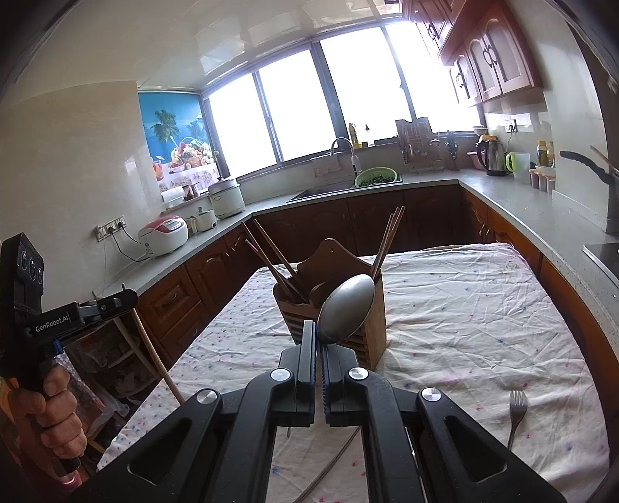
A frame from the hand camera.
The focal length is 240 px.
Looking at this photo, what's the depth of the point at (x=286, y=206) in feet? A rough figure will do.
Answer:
5 feet
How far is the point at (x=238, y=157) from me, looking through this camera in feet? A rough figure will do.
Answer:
8 feet
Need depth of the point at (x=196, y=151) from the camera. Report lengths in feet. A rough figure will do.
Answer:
7 feet
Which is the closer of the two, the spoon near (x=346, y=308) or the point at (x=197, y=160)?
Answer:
the spoon near (x=346, y=308)
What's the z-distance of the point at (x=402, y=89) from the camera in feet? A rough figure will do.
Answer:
5 feet
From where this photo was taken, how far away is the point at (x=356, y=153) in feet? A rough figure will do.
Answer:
6 feet
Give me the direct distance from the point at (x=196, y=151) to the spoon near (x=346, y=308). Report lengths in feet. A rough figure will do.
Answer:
8 feet
